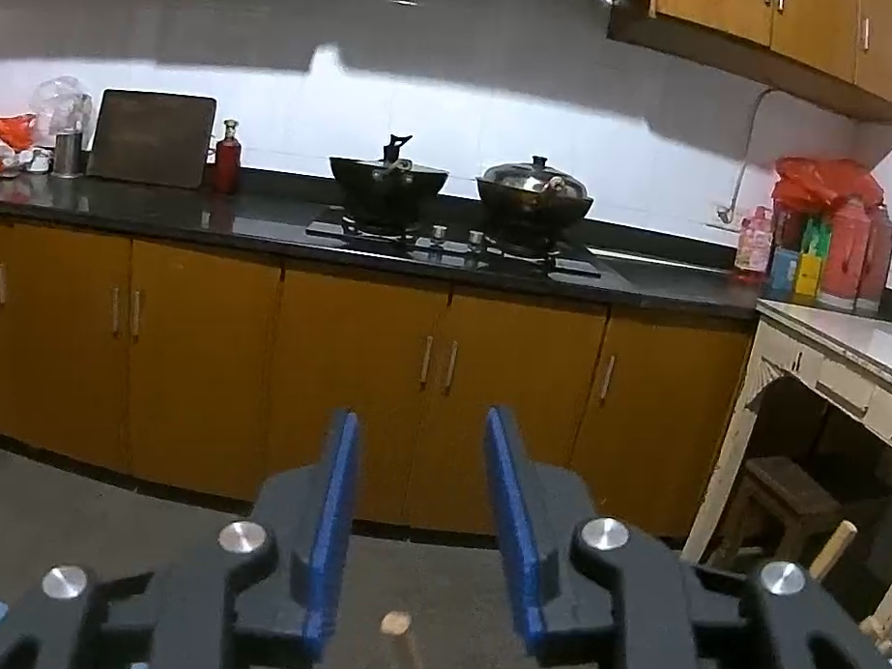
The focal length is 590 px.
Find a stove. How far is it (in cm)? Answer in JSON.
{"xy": [465, 248], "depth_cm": 147.9}
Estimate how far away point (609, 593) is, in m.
0.07
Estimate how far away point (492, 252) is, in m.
1.48
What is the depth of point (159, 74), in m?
1.76
